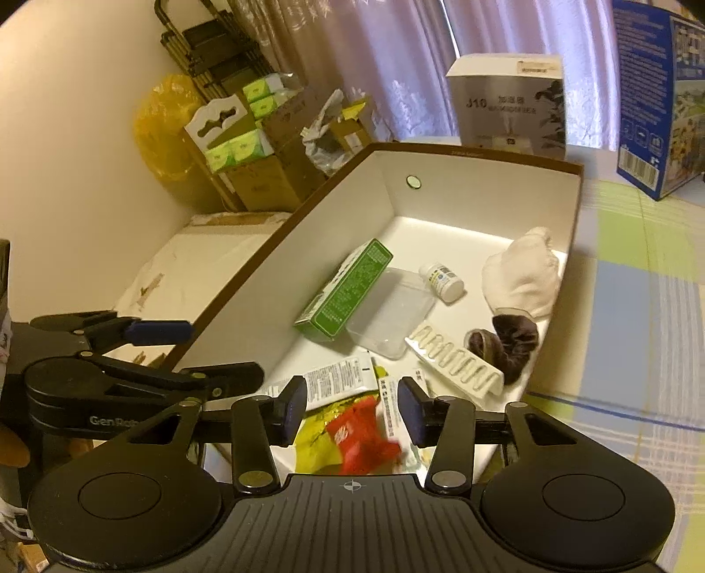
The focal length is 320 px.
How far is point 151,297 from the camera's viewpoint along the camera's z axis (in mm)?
1129

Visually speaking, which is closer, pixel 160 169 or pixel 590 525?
pixel 590 525

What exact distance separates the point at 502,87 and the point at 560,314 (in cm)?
24.1

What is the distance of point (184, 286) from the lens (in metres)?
1.084

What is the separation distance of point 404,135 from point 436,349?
1496mm

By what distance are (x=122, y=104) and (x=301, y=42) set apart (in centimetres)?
90.0

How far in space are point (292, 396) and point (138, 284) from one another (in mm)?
1485

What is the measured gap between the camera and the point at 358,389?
27.6 cm

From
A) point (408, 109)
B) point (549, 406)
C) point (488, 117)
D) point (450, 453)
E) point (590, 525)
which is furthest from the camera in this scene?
point (408, 109)

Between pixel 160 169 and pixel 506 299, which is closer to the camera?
pixel 506 299

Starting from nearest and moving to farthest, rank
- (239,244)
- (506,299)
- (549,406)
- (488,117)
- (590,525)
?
(590,525)
(549,406)
(506,299)
(488,117)
(239,244)

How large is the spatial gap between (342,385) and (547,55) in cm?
44.3

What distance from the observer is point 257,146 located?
902mm

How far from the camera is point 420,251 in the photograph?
1.252 feet

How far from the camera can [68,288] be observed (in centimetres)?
102.4

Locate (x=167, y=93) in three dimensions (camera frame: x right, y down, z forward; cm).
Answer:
(-77.6, -88.8, 101.4)

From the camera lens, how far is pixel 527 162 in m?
0.257

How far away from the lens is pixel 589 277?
280mm

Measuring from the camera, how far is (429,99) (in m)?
1.249

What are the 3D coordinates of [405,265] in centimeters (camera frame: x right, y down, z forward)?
(6.2, -4.5, 37.5)

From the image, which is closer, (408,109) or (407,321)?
(407,321)

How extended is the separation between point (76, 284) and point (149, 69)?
102.1 centimetres

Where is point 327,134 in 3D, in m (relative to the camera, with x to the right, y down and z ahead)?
(-0.079, -0.550, 0.968)
